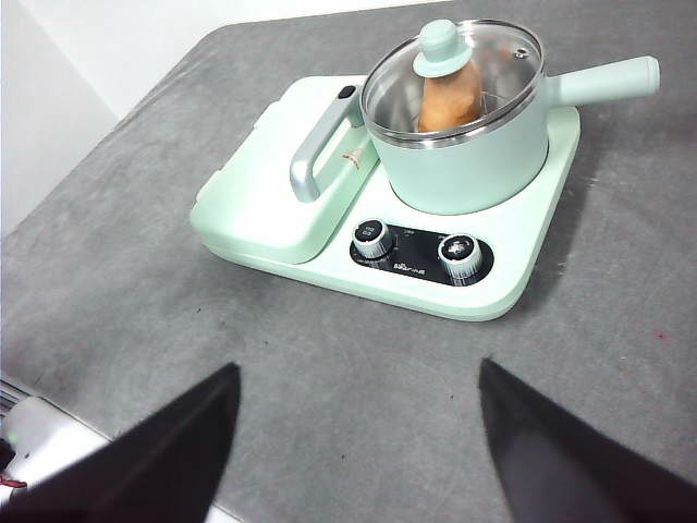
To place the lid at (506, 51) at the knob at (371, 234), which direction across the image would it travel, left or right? left
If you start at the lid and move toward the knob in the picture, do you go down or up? down
